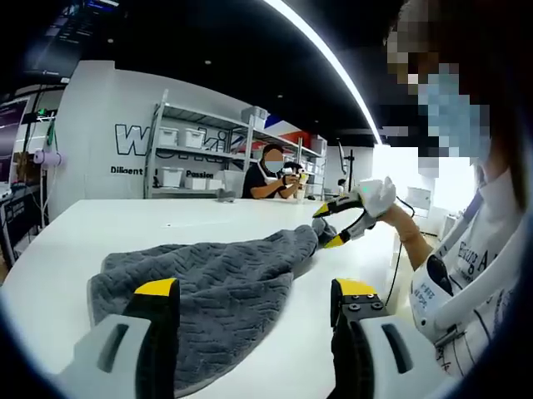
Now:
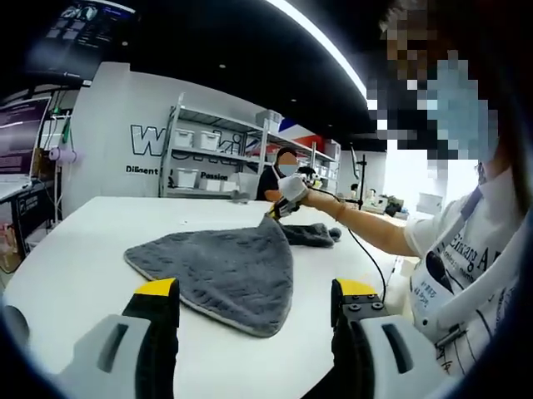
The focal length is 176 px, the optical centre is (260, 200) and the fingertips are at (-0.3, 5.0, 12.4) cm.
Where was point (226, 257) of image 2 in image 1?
[215, 260]
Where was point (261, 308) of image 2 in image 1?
[256, 309]
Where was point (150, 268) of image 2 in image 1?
[132, 275]
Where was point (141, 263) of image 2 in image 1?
[122, 271]
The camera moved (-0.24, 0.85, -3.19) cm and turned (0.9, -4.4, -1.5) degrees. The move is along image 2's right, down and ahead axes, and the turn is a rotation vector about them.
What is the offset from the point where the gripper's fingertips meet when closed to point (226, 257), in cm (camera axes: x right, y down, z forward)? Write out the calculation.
Match in image 1: (215, 260)
Lens distortion: small
Corrected for the turn = (215, 260) rotated by (-0.9, 4.4, 1.5) degrees = (227, 261)
Shift in y = 261 − 257 = 4 px, too small to triangulate
Depth by eye ≈ 35.7 cm
Right of the camera ≈ -7.2 cm
Down from the camera ≈ 12.0 cm
Offset = (right, down, depth) − fingertips = (-7.2, 12.0, 35.7) − (-0.3, 5.0, 12.4) = (-6.9, 7.0, 23.3) cm
Between the fingers? no
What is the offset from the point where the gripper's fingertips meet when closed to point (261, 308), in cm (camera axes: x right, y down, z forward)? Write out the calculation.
Match in image 1: (256, 309)
Lens distortion: too large to triangulate
Depth by eye ≈ 21.1 cm
Right of the camera ≈ 0.2 cm
Down from the camera ≈ 15.0 cm
Offset = (right, down, depth) − fingertips = (0.2, 15.0, 21.1) − (-0.3, 5.0, 12.4) = (0.5, 10.0, 8.7) cm
Between the fingers? no
